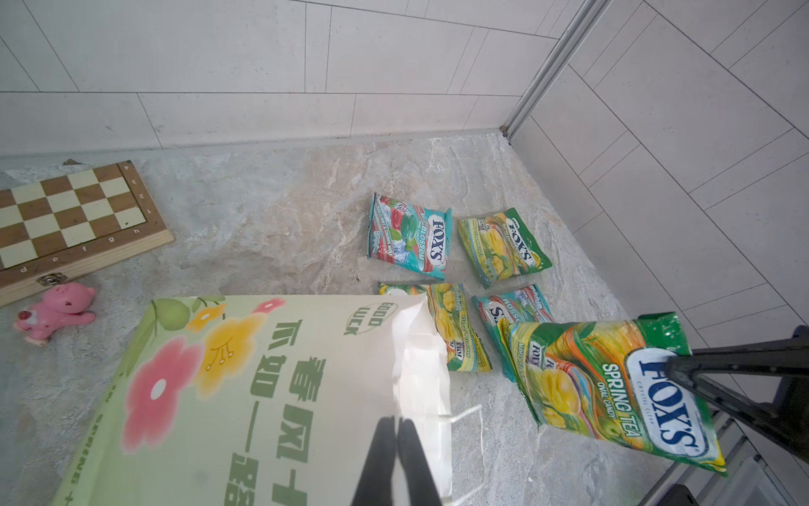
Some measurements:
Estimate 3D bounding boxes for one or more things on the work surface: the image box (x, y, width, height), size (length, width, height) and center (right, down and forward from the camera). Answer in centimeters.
1. blue candy bag: [367, 193, 86, 87]; [14.9, 11.8, 2.4]; [1.1, -2.6, 49.8] cm

